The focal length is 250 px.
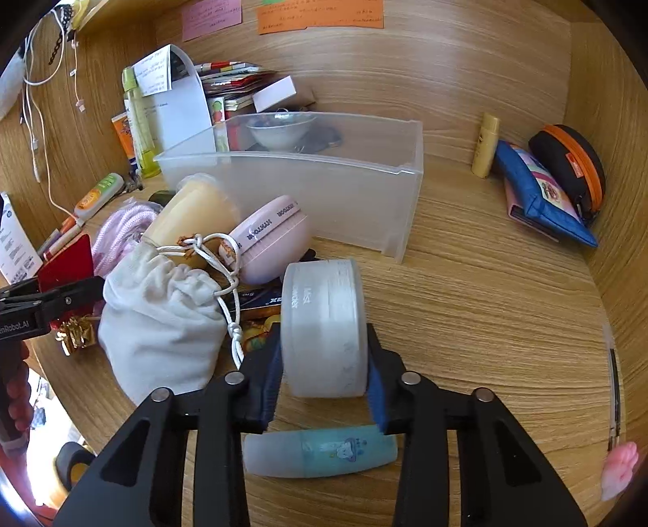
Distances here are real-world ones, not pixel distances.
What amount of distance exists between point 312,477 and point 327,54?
1.560 feet

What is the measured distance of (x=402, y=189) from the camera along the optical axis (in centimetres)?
14.5

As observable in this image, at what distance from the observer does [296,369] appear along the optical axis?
0.307 ft

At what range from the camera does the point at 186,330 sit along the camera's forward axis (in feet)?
0.353

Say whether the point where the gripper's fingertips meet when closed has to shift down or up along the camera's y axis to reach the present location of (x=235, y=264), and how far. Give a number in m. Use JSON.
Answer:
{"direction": "up", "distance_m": 0.039}

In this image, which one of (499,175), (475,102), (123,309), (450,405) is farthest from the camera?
(499,175)

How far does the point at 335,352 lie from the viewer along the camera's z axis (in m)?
0.092

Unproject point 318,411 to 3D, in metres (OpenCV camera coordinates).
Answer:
(-0.001, 0.074, 0.116)

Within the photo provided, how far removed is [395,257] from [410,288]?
31 mm

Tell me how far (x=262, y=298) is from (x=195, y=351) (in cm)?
5.2

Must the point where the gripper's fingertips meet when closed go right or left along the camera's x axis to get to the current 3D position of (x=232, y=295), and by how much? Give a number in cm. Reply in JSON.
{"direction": "left", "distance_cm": 5.1}

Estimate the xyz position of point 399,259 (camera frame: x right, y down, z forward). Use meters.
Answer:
(0.061, -0.008, 0.186)

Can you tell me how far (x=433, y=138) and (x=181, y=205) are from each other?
37.2 centimetres

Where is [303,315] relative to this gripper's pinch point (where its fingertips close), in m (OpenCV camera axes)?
(-0.008, -0.019, -0.032)

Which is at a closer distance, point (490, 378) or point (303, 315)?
point (303, 315)

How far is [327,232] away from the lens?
201mm

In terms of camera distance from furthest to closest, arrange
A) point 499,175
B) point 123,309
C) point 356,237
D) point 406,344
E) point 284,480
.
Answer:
point 499,175, point 356,237, point 406,344, point 123,309, point 284,480

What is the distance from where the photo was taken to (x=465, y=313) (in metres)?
0.153

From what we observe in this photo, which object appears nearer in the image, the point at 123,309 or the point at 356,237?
the point at 123,309

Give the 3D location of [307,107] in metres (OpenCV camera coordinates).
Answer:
(-0.021, -0.267, 0.351)

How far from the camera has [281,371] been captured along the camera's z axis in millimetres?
95

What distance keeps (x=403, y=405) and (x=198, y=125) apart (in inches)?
16.23

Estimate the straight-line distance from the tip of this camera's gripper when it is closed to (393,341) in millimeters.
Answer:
46

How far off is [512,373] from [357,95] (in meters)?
0.406

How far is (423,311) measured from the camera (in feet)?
0.516

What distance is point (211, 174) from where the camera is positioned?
194 mm

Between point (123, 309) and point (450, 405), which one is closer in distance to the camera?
point (450, 405)
